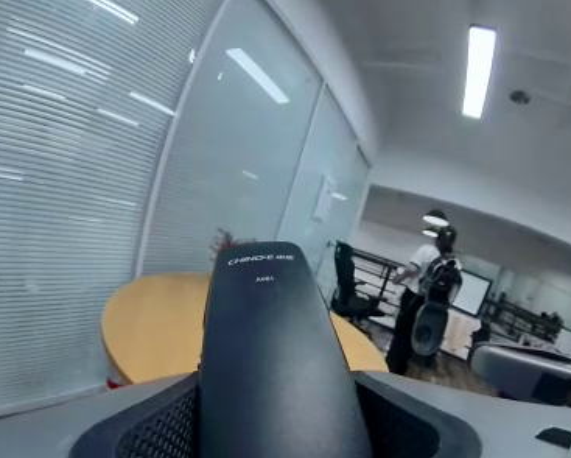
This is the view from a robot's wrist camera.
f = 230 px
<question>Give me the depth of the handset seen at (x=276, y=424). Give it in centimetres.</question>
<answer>6.1cm</answer>
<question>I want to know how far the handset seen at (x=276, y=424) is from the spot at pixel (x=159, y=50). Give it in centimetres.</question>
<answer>121.3cm</answer>
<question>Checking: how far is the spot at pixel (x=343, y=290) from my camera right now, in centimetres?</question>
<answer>238.3cm</answer>
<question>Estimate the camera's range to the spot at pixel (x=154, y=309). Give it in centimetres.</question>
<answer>63.6cm</answer>
